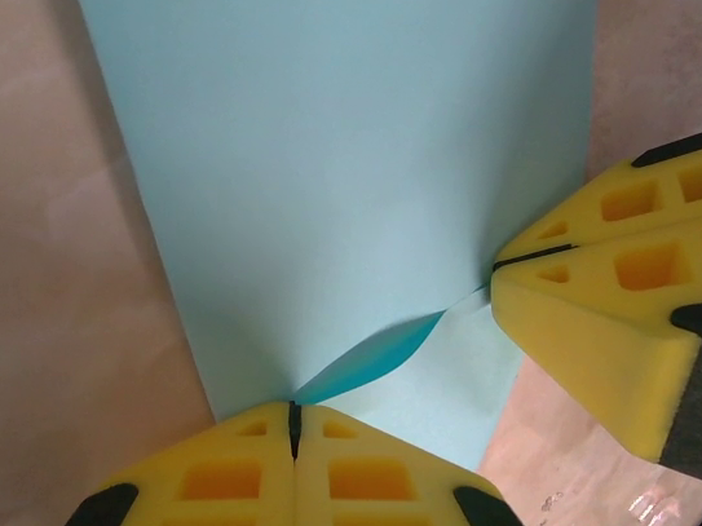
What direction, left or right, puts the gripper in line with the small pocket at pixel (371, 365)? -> Should be right.
